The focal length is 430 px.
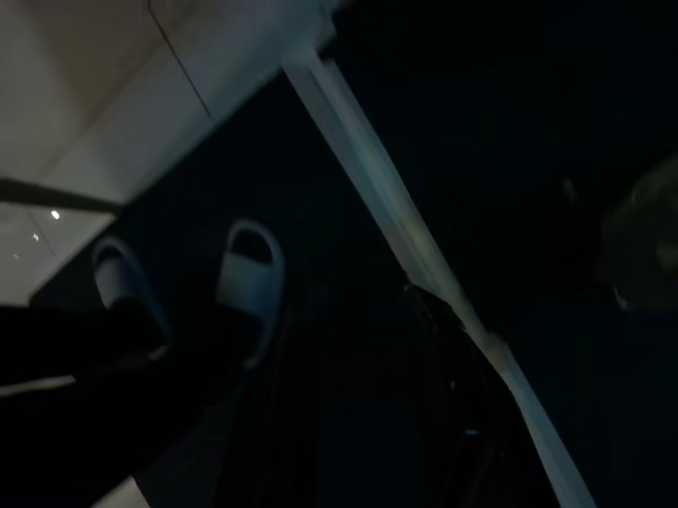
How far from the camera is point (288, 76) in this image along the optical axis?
0.67 metres

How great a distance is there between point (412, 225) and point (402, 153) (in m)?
0.11

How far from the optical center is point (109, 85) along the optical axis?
832 mm

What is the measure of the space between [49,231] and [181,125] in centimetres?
46.9

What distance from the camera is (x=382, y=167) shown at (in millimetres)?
636

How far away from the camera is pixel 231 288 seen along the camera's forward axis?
0.69 m

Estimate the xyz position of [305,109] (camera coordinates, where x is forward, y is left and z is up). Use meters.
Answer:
(0.676, 0.061, 0.222)

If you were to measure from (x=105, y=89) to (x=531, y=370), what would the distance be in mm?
923

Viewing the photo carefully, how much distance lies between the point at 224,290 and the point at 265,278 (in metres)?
0.08

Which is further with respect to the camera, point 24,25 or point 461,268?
point 24,25

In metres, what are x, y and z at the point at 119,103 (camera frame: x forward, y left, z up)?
(0.835, 0.443, 0.289)

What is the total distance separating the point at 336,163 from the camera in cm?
68.4

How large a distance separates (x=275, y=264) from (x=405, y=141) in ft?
0.91

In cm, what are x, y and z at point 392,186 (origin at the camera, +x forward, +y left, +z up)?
(63.4, -7.2, 9.3)

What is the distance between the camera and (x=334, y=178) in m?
0.69

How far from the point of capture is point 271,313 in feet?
2.28

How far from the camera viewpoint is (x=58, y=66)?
0.87 metres

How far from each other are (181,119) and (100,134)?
0.22 meters

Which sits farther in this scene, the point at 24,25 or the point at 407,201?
the point at 24,25

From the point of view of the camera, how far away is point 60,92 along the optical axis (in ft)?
2.91
